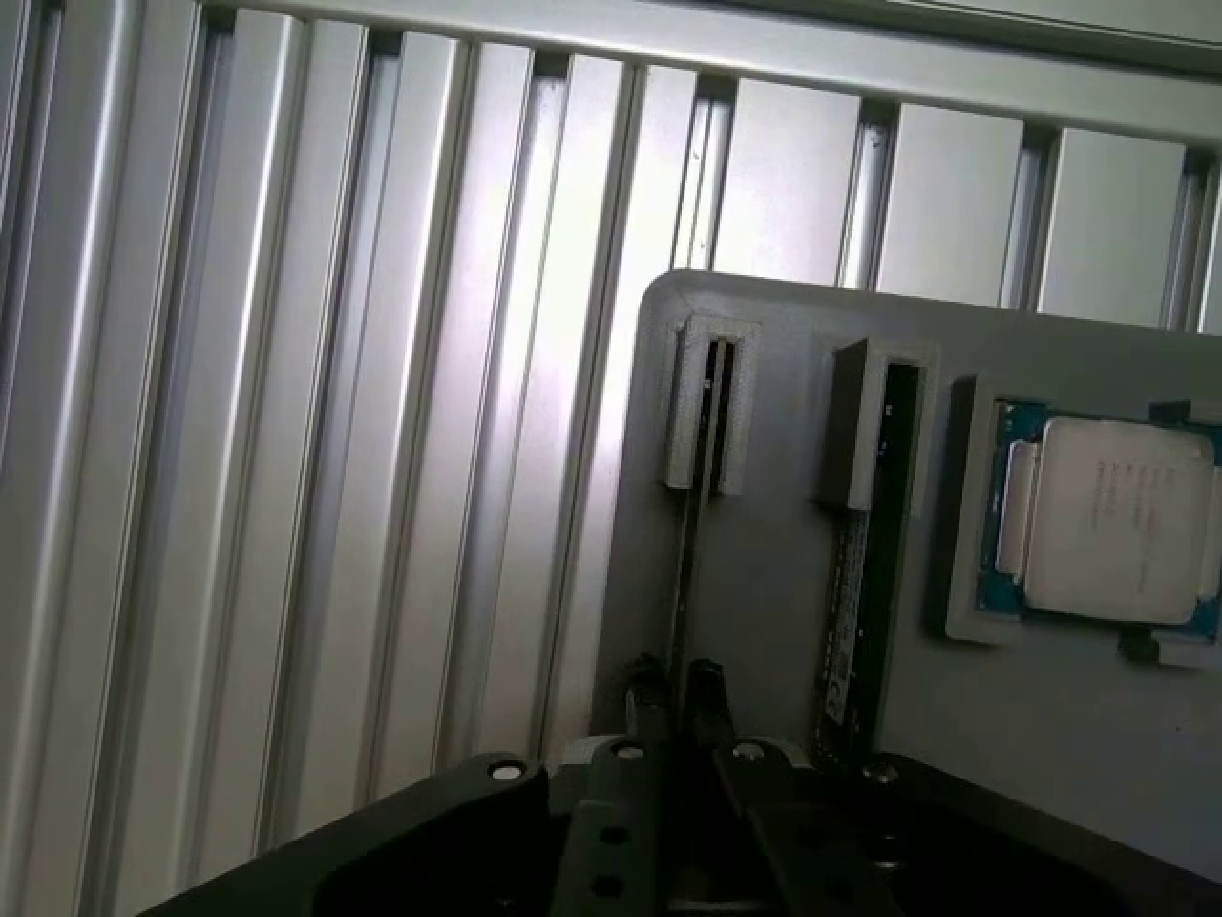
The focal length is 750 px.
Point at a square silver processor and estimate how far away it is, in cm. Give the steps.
Position in the image: (1121, 501)
Endpoints: (1105, 617), (1133, 424)
Apparent size = sqrt((1133 - 1105)**2 + (617 - 424)**2) = 195 px
Actual size ~ 4.1 cm
Distance = focal length * actual size / apparent size = 750 * 4.1 / 195 = 15.8 cm
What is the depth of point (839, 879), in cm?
7.5
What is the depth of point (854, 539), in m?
0.161
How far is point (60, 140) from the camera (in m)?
0.178
